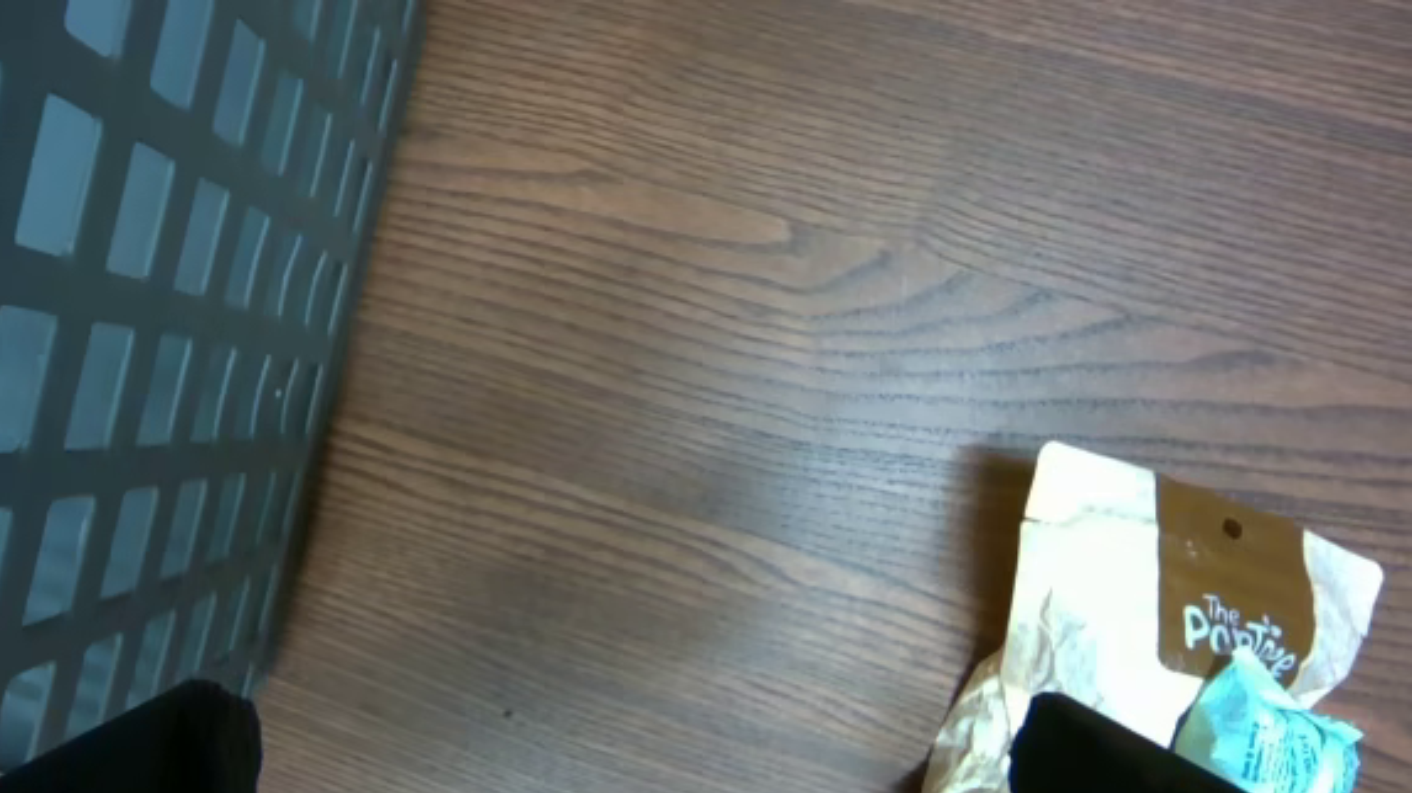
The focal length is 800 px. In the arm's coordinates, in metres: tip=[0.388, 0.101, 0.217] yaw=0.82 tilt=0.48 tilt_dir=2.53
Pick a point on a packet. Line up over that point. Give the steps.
Packet: pixel (1277, 749)
Going straight down, the gripper lands at: (661, 540)
Offset right in the picture ≈ 0.186 m
Offset up in the picture ≈ -0.052 m
Picture right, in the arm's axes = (cos(yaw), sin(yaw)) = (cos(0.82), sin(0.82)) = (0.682, 0.731)
Picture up, in the arm's axes = (-sin(yaw), cos(yaw)) = (-0.731, 0.682)
Move = offset right × picture right + offset up × picture up = 0.186 × (0.682, 0.731) + (-0.052) × (-0.731, 0.682) = (0.165, 0.101) m
New position = tip + move = (0.388, 0.101) + (0.165, 0.101) = (0.553, 0.202) m
Length of the move = √(0.165² + 0.101²) = 0.193 m
Lined up before the move (within 0.02 m)? 0.193 ≥ 0.02, so no
